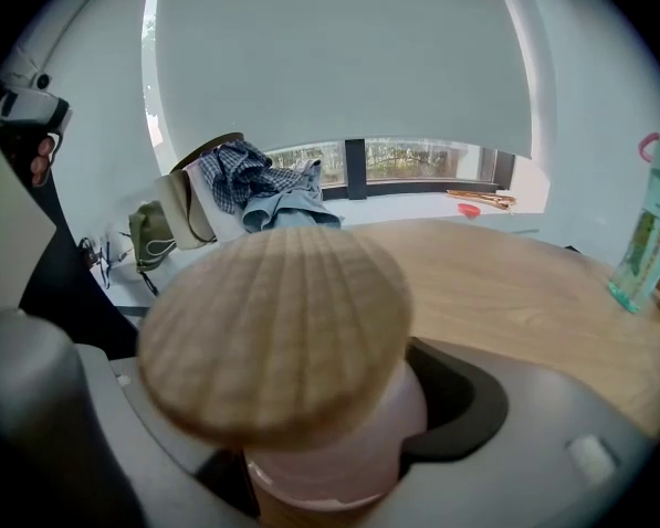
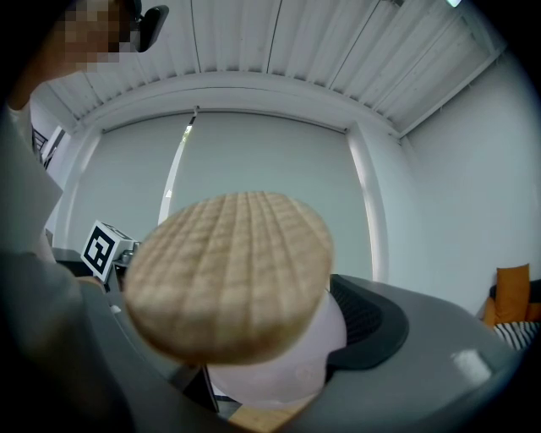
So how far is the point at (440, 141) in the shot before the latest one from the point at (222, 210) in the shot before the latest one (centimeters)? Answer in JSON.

{"value_cm": 77.6}

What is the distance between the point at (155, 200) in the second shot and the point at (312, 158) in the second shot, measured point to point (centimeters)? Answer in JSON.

{"value_cm": 139.2}

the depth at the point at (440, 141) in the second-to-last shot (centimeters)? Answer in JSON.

{"value_cm": 48.0}

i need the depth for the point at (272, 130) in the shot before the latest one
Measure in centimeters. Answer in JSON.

{"value_cm": 48.9}

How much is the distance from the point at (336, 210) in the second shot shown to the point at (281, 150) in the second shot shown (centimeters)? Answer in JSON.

{"value_cm": 70.1}

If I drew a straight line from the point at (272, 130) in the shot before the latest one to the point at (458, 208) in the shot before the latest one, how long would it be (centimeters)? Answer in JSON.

{"value_cm": 72.3}

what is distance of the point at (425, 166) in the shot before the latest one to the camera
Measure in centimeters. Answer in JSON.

{"value_cm": 77.6}

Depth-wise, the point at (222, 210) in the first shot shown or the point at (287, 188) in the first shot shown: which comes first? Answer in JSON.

{"value": "point at (222, 210) in the first shot shown"}

